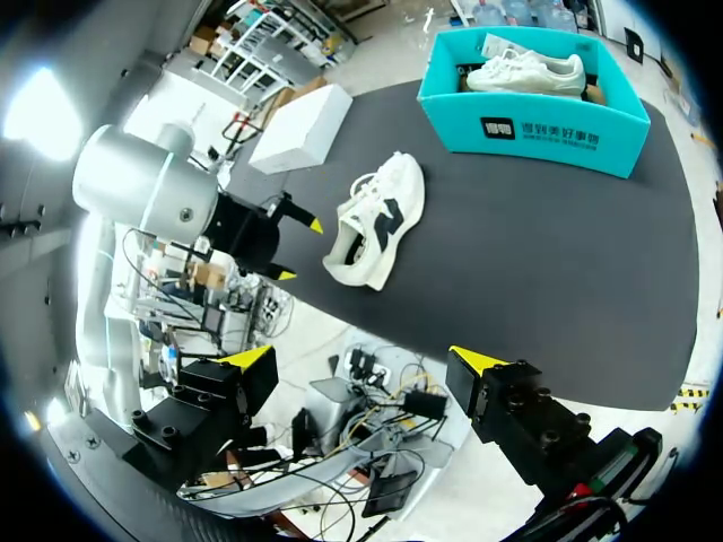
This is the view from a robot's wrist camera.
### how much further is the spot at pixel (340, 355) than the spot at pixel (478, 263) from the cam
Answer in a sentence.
Subtracting the depth of the spot at pixel (478, 263) from that of the spot at pixel (340, 355) gives 91.1 centimeters.

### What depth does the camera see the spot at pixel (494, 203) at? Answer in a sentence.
The spot at pixel (494, 203) is at a depth of 37.0 centimeters.

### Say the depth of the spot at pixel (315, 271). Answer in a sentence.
Seen from the camera, the spot at pixel (315, 271) lies at a depth of 59.0 centimeters.

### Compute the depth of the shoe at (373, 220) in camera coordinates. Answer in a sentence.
The camera is separated from the shoe at (373, 220) by 40.4 centimeters.

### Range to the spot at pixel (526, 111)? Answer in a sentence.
Looking through the camera, the spot at pixel (526, 111) is about 23.8 centimeters away.

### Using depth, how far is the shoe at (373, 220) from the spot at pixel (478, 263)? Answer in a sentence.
The direct distance between the shoe at (373, 220) and the spot at pixel (478, 263) works out to 19.4 centimeters.

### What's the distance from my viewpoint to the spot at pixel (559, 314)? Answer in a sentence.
The distance between the camera and the spot at pixel (559, 314) comes out to 27.1 centimeters.

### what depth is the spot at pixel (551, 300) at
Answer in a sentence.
Along the camera's viewing axis, the spot at pixel (551, 300) is 28.4 centimeters out.

